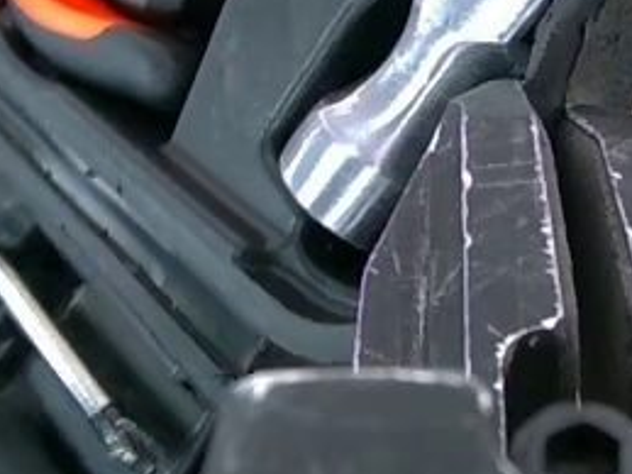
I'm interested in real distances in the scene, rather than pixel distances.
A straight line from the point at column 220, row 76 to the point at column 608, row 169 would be 9.7 centimeters long.
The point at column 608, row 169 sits 7.7 centimeters from the camera.
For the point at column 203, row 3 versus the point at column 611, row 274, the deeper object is the point at column 203, row 3.
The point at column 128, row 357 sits 17.3 centimeters from the camera.
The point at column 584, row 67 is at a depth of 10.1 centimeters.
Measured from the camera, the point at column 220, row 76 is 16.4 centimeters away.
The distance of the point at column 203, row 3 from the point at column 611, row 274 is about 12.9 centimeters.
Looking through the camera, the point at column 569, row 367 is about 6.3 centimeters away.
